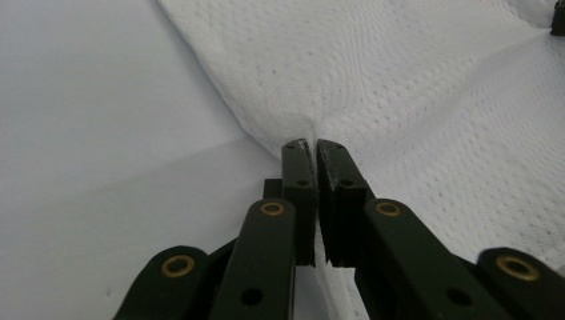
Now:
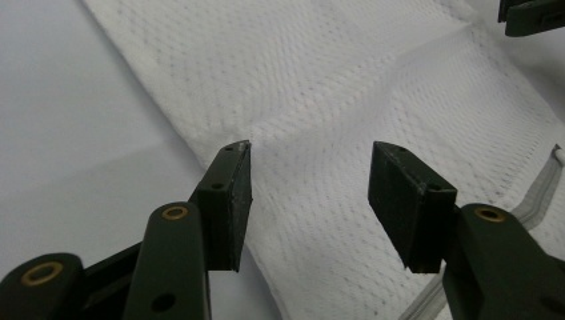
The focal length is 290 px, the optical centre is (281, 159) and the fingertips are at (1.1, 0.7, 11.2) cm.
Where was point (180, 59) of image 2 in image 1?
[249, 44]
